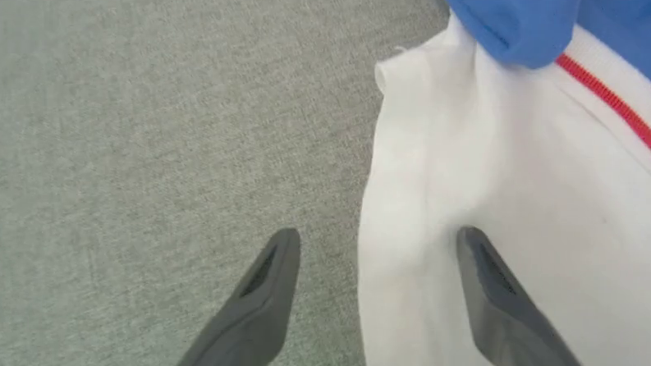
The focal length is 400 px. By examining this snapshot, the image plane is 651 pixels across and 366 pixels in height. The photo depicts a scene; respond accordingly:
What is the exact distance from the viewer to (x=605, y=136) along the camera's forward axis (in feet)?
0.371

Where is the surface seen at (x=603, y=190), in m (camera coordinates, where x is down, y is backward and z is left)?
(0.003, -0.109, -0.083)

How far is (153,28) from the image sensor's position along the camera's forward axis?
176mm

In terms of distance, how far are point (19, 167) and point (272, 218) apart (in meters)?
0.100

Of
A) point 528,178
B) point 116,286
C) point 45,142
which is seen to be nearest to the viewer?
point 528,178

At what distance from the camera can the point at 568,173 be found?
0.112 m

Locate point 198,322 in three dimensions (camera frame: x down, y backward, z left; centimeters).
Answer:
(4.2, -12.9, 3.7)

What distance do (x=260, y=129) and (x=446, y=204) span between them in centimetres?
7.1

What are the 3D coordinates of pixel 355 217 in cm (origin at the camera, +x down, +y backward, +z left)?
(1.1, -12.9, -1.0)

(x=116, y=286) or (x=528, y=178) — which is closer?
(x=528, y=178)

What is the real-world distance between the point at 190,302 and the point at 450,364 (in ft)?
0.260

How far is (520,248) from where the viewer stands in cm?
10.8

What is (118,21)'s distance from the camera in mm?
182

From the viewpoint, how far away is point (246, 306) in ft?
0.265

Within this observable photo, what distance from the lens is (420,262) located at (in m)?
0.110

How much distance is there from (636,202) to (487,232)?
0.047 meters

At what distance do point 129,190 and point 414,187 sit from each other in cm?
9.7

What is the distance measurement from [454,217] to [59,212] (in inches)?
5.23

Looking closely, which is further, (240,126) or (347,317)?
(240,126)

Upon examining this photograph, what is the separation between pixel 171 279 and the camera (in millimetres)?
136

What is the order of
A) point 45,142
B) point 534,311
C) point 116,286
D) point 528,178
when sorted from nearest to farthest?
point 534,311
point 528,178
point 116,286
point 45,142

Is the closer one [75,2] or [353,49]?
[353,49]

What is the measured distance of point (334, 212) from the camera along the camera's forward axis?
13.1cm
